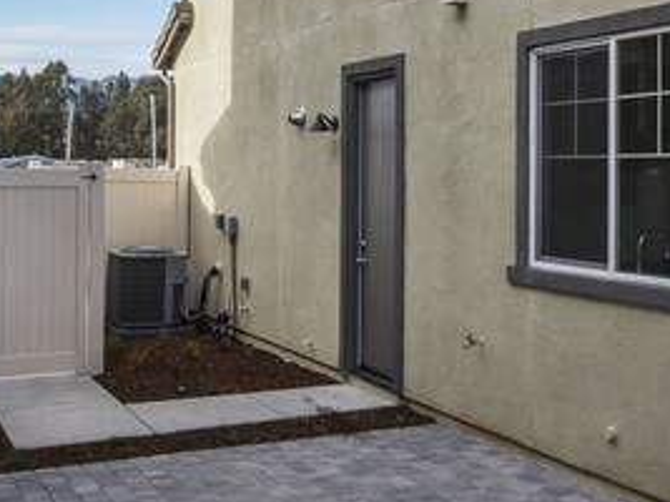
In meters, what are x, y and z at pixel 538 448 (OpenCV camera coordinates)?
(1.24, 1.19, 6.13)

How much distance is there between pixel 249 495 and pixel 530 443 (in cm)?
175

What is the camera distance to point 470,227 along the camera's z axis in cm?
679

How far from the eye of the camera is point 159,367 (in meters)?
9.39

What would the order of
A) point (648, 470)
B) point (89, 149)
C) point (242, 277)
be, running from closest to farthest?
point (648, 470)
point (242, 277)
point (89, 149)

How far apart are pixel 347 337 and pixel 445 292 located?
5.43ft

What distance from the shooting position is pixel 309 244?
9262 mm

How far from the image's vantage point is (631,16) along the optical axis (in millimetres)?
5161

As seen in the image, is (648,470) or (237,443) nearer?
(648,470)

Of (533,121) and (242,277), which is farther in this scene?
(242,277)

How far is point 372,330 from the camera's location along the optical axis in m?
8.35

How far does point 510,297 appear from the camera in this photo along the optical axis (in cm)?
637

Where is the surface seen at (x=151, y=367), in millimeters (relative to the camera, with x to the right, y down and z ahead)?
(-1617, 1031, 9377)

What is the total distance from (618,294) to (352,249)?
3504mm

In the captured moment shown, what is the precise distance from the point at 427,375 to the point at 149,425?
1.96 metres

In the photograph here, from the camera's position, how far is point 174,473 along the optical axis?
6.13m

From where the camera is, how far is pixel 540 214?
20.0ft

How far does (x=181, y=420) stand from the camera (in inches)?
288

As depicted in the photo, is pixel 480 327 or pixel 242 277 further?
pixel 242 277

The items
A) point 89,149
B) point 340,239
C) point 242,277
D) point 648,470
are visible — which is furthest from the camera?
point 89,149

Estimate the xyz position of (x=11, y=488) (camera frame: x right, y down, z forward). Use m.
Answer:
(-1.76, 1.29, 5.88)

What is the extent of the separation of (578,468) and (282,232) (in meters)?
4.74

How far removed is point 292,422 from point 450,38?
114 inches
